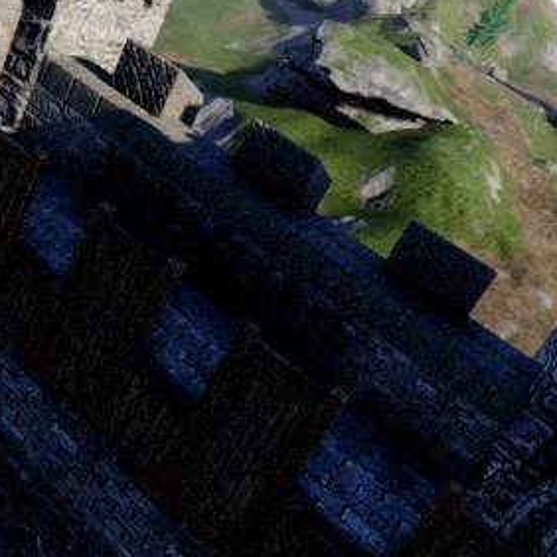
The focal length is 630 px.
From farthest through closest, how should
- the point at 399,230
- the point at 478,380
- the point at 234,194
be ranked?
1. the point at 399,230
2. the point at 234,194
3. the point at 478,380

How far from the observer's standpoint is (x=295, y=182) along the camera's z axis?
10.1m

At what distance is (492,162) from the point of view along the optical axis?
5030cm

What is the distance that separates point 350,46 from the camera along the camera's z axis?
50694mm

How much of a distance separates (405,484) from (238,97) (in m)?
49.0

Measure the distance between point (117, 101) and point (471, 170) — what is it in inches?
1560

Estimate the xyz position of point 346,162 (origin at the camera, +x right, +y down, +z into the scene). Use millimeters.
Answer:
(4847, -8665, 45870)

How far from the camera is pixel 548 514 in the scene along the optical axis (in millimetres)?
5820

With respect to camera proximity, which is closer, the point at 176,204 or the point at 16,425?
the point at 16,425

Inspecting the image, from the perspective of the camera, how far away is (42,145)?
11429 millimetres

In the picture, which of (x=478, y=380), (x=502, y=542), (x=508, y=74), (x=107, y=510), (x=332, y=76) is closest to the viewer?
(x=502, y=542)

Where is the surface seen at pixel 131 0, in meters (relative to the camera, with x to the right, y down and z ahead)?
(-3.03, -5.76, 12.11)

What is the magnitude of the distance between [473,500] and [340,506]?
379 cm

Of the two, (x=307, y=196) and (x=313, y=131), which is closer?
(x=307, y=196)

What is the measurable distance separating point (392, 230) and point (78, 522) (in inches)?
1322

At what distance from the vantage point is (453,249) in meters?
9.39

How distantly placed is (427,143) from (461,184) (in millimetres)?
4496

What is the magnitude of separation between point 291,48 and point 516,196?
22.5 m

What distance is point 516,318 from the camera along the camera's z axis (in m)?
36.5

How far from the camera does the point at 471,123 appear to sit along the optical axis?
180 feet

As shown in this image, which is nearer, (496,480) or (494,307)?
(496,480)

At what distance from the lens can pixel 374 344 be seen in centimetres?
956

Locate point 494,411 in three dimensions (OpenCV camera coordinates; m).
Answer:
(2.80, 1.65, 9.08)
